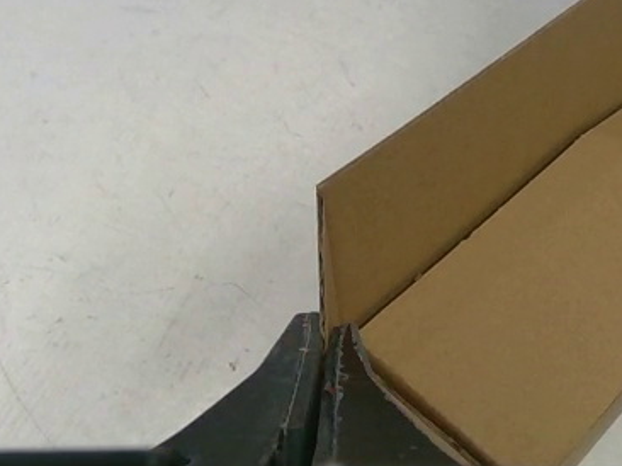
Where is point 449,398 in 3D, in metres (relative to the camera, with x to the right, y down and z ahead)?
(0.035, 0.041, 0.164)

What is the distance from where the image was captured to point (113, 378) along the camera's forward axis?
371 millimetres

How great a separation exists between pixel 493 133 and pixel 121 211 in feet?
0.947

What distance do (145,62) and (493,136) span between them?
34.0cm

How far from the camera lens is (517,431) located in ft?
0.521

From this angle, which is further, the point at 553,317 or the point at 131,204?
the point at 131,204

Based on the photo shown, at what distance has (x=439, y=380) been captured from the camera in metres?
0.167

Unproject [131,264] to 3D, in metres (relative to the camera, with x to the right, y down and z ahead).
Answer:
(-0.105, 0.019, 0.400)

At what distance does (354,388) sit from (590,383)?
0.097 metres

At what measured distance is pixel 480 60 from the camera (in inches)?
18.99

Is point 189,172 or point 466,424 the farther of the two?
point 189,172

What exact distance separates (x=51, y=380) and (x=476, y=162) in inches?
11.19

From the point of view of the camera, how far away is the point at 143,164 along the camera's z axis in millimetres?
429

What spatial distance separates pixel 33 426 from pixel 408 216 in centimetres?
28.0

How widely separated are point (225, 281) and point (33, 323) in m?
0.109

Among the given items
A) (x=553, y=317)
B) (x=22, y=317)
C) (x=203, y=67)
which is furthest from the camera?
(x=203, y=67)

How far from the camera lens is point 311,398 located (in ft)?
0.317

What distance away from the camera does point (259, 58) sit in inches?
18.52

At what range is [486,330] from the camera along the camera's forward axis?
0.577 ft

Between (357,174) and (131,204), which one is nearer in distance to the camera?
(357,174)

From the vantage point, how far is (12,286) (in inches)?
15.36

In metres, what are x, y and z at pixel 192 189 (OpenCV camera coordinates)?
(-0.073, -0.027, 0.424)

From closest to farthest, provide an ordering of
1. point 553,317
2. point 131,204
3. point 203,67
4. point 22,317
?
1. point 553,317
2. point 22,317
3. point 131,204
4. point 203,67
